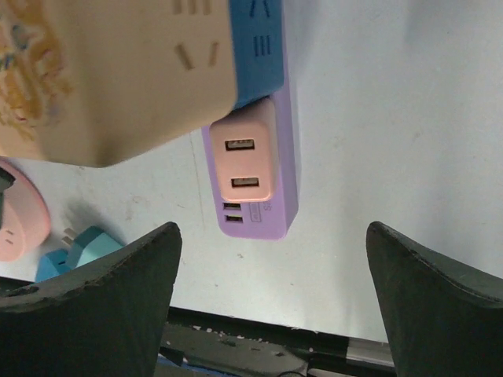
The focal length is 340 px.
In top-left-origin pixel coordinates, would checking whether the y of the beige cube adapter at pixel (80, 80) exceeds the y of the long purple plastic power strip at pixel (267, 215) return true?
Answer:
no
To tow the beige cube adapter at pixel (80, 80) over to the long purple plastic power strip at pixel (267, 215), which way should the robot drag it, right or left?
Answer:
right
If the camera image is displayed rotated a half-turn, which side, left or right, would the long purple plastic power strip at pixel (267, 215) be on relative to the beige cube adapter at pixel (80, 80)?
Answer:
left
